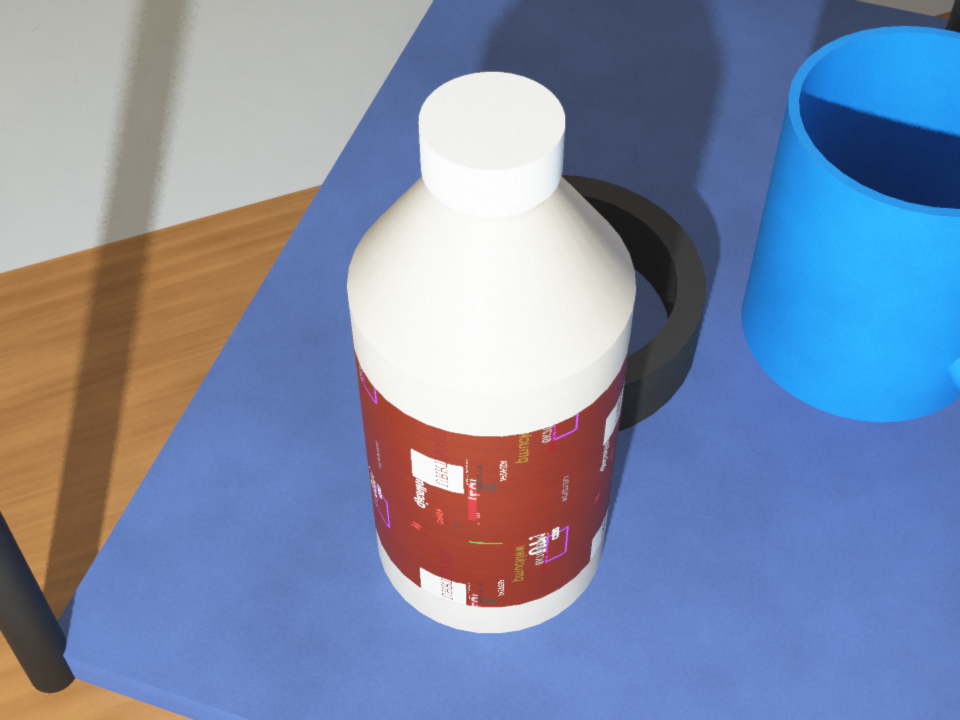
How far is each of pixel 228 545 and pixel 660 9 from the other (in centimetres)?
29.2

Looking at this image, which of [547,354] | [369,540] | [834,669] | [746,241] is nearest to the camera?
[547,354]

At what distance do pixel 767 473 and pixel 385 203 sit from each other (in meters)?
0.168

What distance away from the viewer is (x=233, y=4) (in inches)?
23.10

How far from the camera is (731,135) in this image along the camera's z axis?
1.682 ft

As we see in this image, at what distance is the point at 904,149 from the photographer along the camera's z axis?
441 mm

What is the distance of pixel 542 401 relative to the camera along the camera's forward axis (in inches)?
11.97

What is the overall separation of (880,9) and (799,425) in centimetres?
21.8

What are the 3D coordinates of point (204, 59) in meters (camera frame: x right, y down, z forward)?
(-0.113, -0.123, 0.564)

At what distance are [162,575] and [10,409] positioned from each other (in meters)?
0.096

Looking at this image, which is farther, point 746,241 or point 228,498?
point 746,241

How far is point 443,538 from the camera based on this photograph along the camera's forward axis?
350 millimetres

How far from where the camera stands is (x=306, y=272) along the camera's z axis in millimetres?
471

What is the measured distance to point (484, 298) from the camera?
29.2 centimetres

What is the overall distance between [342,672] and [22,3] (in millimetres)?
354

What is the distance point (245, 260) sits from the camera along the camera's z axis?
1.621 ft

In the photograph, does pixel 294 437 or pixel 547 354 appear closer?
pixel 547 354

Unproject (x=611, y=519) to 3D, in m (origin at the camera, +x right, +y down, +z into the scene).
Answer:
(0.039, 0.047, 0.409)

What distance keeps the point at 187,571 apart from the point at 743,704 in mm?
161

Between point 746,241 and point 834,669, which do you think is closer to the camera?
point 834,669

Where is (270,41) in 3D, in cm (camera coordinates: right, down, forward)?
(-8.7, -13.2, 57.1)

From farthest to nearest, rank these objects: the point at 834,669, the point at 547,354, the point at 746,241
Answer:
the point at 746,241, the point at 834,669, the point at 547,354

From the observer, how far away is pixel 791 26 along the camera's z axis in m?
0.553
